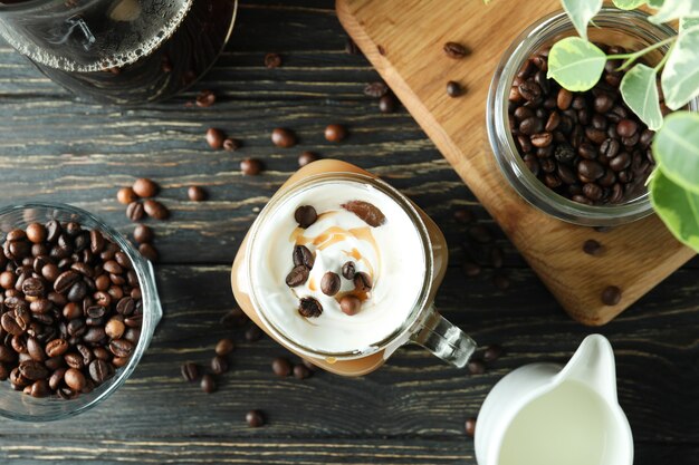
Taking depth into account, what's the distance between the glass jar rim seen at (x=508, y=143) and the whipped cream seen at (x=331, y=254)? (in meters) Answer: About 0.095 metres.
Planning a pinch grasp on the glass jar rim seen at (x=508, y=143): how wide is it? (in meters) Answer: About 0.095 metres.
Teleop here, how wide is the whipped cream seen at (x=331, y=254) so I can set the jaws? (in meters) Answer: About 0.078 metres.
